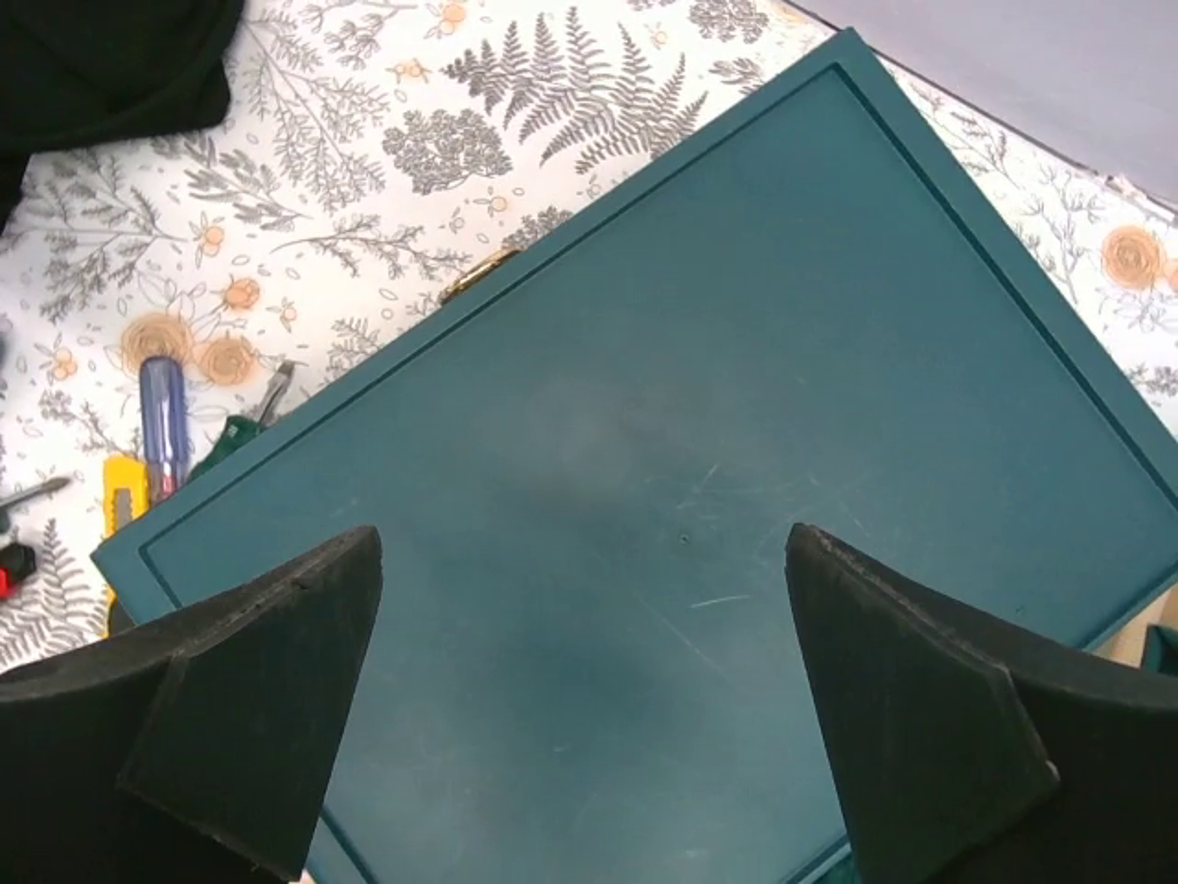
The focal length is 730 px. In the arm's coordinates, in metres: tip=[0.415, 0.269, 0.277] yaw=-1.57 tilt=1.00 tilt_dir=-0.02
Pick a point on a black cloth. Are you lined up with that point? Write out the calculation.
Black cloth: at (96, 72)
Where the gripper would land if lowered vertically: (576, 542)
Gap right in the image ≈ -0.260 m
Gap up in the image ≈ 0.252 m
Image right, in the arm's axes = (cos(yaw), sin(yaw)) = (cos(-1.57), sin(-1.57)) = (0.001, -1.000)
Image up, in the arm's axes = (-sin(yaw), cos(yaw)) = (1.000, 0.001)
Move = gap right × image right + gap up × image up = -0.260 × (0.001, -1.000) + 0.252 × (1.000, 0.001) = (0.252, 0.260) m
New position = tip + move = (0.415, 0.269) + (0.252, 0.260) = (0.667, 0.529) m
Length of the move = √(0.252² + 0.260²) = 0.362 m
Lined up (within 0.02 m)? 0.362 ≥ 0.02, so no
